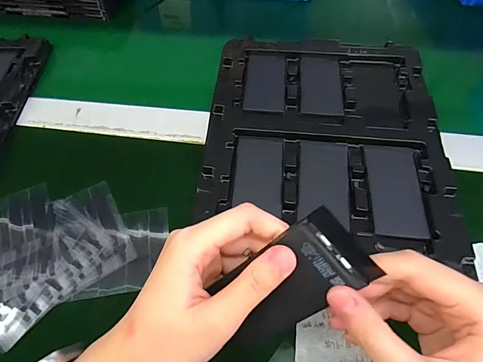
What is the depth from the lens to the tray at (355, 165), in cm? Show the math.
Edges: (195, 190), (458, 190)
True size parallel to the image plane ≈ 26.4 cm
Size in pixels = 458 − 195 = 263 px
Focal length ≈ 360 px
Depth = focal length × true size / size in pixels = 360 × 26.4 / 263 = 36.1 cm
